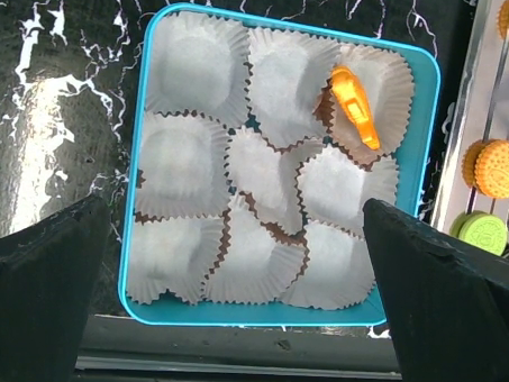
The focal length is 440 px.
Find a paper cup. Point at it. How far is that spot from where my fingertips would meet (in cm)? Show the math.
Where the fingertips would meet: pixel (238, 208), depth ≈ 14.9 cm
Paper cup: pixel (181, 146), depth ≈ 26.9 cm
Forward = object depth - fingertip depth = 26.9 - 14.9 = 12.0 cm
Right of the fingertips ≈ -3.7 cm
Down from the fingertips ≈ -2.2 cm
Distance = √(forward² + right² + down²) = √(12.0² + (-3.7)² + (-2.2)²) = 12.7 cm
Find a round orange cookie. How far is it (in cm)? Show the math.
Pixel: (503, 163)
Edge pixels: (499, 197), (505, 140)
Apparent span = √((505 - 499)² + (197 - 140)²) = 57 px
True span ≈ 4.6 cm
Depth = focal length · true span / apparent span = 440 · 4.6 / 57 = 35.5 cm
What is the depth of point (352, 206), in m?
0.310
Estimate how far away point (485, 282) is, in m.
0.079
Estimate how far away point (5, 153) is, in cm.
27.3
